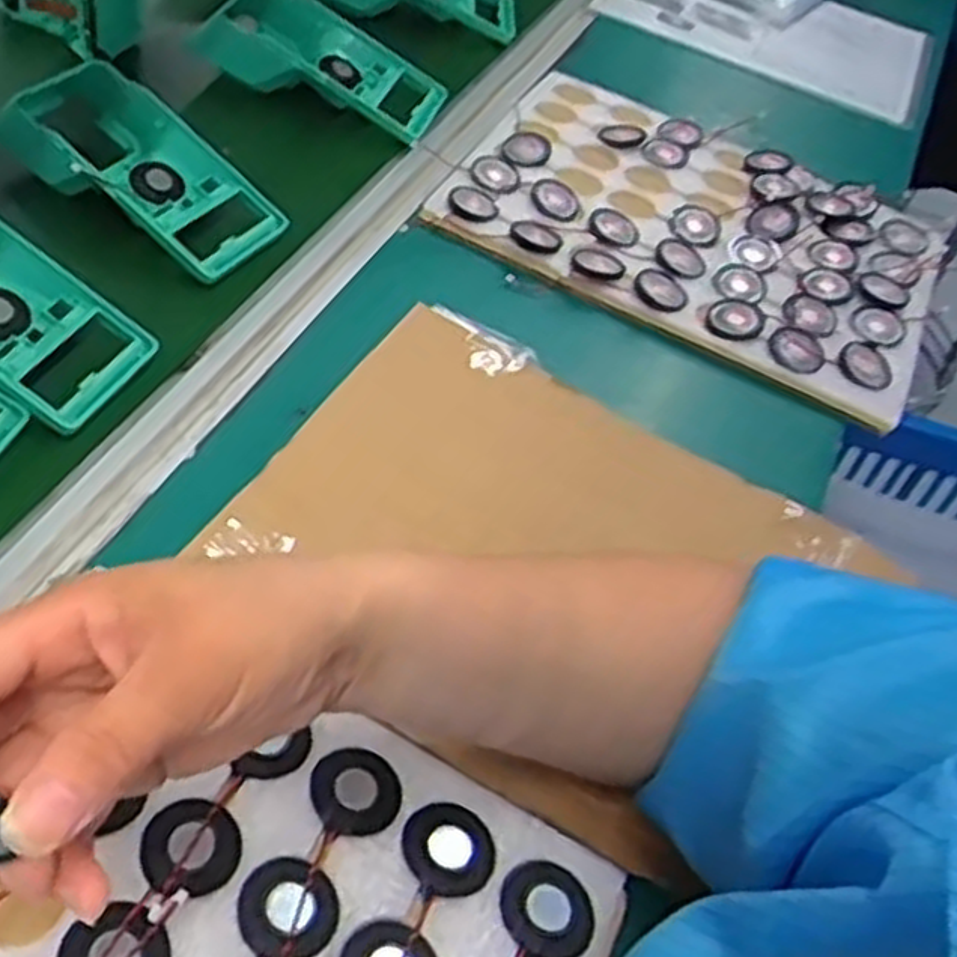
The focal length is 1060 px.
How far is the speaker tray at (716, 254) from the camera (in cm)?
73.9
